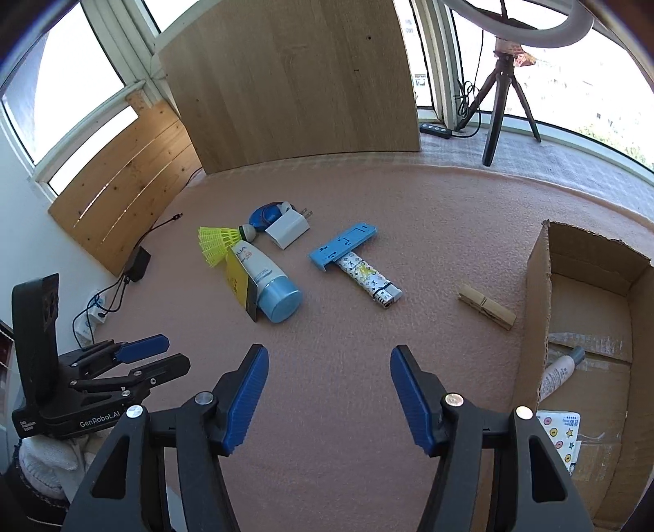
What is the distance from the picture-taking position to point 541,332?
125 millimetres

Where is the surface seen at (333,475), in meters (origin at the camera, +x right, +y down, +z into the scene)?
(0.004, 0.156, 0.163)

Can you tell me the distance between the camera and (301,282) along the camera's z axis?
0.28 meters

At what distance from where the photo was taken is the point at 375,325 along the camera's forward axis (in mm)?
228

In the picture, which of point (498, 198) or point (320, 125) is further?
point (320, 125)

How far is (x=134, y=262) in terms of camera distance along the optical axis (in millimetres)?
402

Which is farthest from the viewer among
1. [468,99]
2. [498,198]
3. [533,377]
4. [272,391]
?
[468,99]

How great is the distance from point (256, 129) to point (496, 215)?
1.522 ft

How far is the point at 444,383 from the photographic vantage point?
179 millimetres

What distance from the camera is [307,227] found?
0.32 metres

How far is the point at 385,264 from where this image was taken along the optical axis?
0.26m

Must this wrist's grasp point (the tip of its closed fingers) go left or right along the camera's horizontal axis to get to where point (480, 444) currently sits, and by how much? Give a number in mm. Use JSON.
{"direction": "right", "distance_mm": 41}

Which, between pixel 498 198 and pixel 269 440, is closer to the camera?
pixel 269 440

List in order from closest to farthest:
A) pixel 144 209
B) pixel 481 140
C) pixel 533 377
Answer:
pixel 533 377 < pixel 481 140 < pixel 144 209

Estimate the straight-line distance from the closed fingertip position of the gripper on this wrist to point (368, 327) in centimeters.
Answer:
10.5

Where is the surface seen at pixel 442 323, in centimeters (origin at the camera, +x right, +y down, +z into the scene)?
(10.1, 3.4, 20.7)

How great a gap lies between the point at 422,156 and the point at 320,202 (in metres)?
0.18

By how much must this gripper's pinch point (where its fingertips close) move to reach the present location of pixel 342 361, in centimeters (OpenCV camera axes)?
(1.1, 3.2, 9.0)

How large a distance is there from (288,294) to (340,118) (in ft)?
1.06

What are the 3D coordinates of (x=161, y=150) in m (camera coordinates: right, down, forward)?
(-0.462, -0.368, 0.510)

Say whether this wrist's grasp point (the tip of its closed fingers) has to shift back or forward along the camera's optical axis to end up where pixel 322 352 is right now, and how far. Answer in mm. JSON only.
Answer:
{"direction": "forward", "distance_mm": 100}

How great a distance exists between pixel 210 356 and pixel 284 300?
0.395 feet

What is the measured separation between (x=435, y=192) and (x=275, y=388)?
0.30 m

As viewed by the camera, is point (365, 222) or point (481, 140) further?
point (481, 140)

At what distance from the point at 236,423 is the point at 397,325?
177 millimetres

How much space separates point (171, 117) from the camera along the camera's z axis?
19.69 inches

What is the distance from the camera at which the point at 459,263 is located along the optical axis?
0.23m
